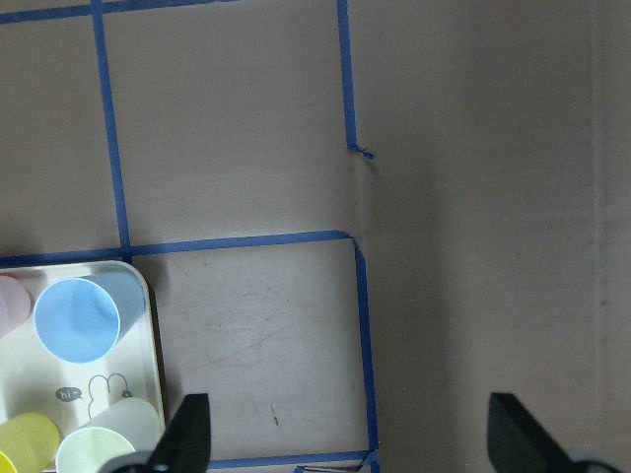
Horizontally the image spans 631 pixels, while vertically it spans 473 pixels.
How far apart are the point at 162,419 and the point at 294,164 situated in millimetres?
298

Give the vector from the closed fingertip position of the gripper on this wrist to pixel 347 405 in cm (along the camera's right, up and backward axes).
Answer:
(1.8, -12.1, -32.1)

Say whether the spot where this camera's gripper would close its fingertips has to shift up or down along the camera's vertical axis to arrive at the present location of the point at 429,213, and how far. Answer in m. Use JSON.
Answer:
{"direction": "up", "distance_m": 0.081}

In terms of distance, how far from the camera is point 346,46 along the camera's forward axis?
0.445 meters

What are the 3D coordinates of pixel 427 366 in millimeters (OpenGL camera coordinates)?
(112, -136, -475)

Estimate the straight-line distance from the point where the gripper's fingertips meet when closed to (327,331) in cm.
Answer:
31.6

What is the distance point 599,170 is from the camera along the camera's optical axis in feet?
1.484

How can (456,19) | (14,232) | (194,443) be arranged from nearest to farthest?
(194,443), (456,19), (14,232)

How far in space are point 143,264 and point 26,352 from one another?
0.160m

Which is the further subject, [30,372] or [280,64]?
[30,372]

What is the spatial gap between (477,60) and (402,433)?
1.273 feet

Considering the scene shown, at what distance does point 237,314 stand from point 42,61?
0.321m

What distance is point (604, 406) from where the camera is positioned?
0.476m

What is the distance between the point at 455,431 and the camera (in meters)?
0.482

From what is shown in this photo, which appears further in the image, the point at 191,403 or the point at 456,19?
the point at 456,19

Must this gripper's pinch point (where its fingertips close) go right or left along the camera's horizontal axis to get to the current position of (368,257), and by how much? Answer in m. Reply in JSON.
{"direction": "right", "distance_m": 0.038}

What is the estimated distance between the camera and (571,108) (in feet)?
1.466

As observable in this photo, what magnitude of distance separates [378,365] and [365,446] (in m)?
0.091

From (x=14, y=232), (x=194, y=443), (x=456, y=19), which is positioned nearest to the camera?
(x=194, y=443)

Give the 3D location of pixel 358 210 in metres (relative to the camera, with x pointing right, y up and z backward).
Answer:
(0.039, 0.026, -0.461)

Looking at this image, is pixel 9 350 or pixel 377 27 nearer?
pixel 377 27

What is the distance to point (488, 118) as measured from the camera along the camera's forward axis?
17.69 inches

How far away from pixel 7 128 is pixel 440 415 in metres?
0.537

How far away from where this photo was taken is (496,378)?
1.559ft

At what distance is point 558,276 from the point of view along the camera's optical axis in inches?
18.23

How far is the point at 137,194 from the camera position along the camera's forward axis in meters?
0.465

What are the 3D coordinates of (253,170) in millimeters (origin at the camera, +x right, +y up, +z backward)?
(-66, 65, -460)
